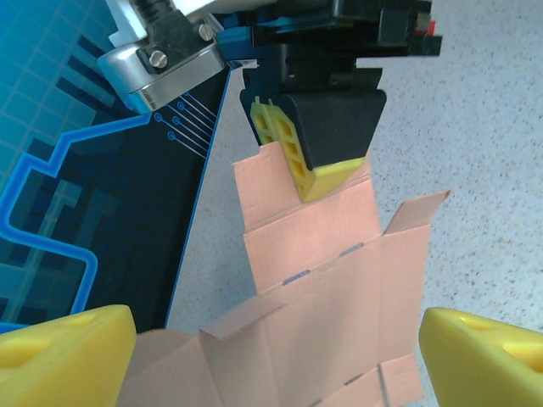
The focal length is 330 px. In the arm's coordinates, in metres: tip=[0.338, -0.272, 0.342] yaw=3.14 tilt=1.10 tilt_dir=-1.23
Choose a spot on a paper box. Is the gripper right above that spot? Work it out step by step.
Paper box: at (331, 279)
Where the gripper would land: (458, 374)
Offset right in the image ≈ -0.036 m
Offset up in the image ≈ 0.049 m
Image right, in the arm's axes = (cos(yaw), sin(yaw)) = (cos(3.14), sin(3.14)) = (-1.000, 0.002)
Image up, in the arm's axes = (-sin(yaw), cos(yaw)) = (-0.002, -1.000)
Move = offset right × image right + offset up × image up = -0.036 × (-1.000, 0.002) + 0.049 × (-0.002, -1.000) = (0.036, -0.049) m
Goal = tip + move = (0.338, -0.272) + (0.036, -0.049) = (0.374, -0.321) m
Length of the move = √(0.036² + (-0.049)²) = 0.061 m
Lined up (within 0.02 m)? 0.061 ≥ 0.02, so no
